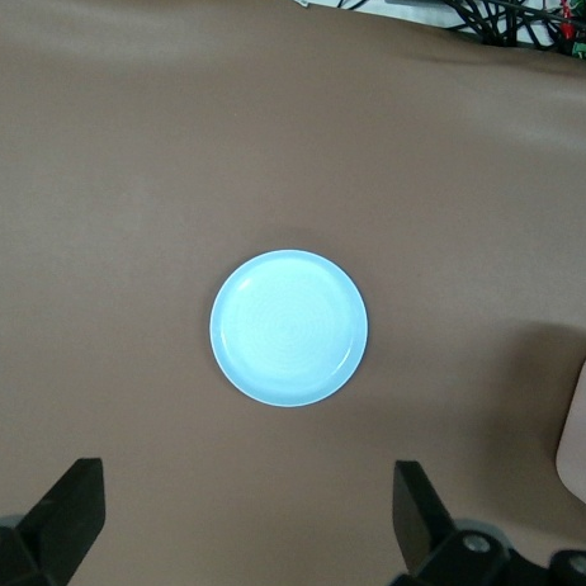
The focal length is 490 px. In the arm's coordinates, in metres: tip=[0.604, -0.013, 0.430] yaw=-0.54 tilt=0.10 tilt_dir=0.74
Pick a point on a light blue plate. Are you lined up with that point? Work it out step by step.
Light blue plate: at (288, 316)
Spot straight below the gripper: (261, 357)
Error right in the image ≈ 0.033 m
Error up in the image ≈ 0.049 m
Image right, in the arm's axes = (cos(yaw), sin(yaw)) = (cos(-0.54), sin(-0.54)) = (0.858, -0.514)
Image up, in the arm's axes = (-sin(yaw), cos(yaw)) = (0.514, 0.858)
Move = error right × image right + error up × image up = 0.033 × (0.858, -0.514) + 0.049 × (0.514, 0.858) = (0.054, 0.025) m
Target = tip + move = (0.604, -0.013) + (0.054, 0.025) = (0.658, 0.012) m
Distance to move = √(0.054² + 0.025²) = 0.060 m
Lined up (within 0.02 m)? 0.060 ≥ 0.02, so no
